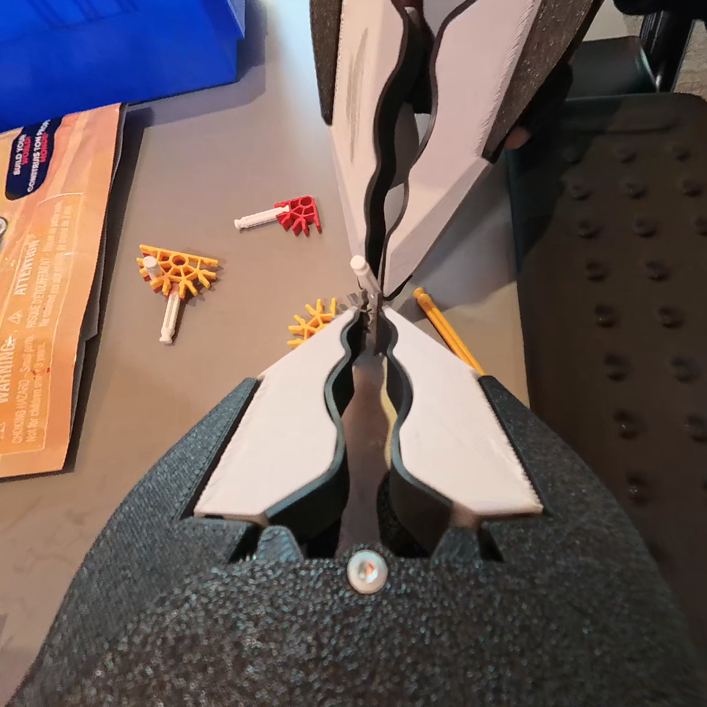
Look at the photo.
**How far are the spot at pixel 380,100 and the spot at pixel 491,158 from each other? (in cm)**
4.5

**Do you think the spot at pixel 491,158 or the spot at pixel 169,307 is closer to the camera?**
spot at pixel 491,158

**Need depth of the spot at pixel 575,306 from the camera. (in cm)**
14.1

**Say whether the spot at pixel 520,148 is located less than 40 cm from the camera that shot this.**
Yes

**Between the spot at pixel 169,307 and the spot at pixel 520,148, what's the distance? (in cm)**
20.3

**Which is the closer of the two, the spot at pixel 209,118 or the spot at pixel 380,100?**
spot at pixel 380,100

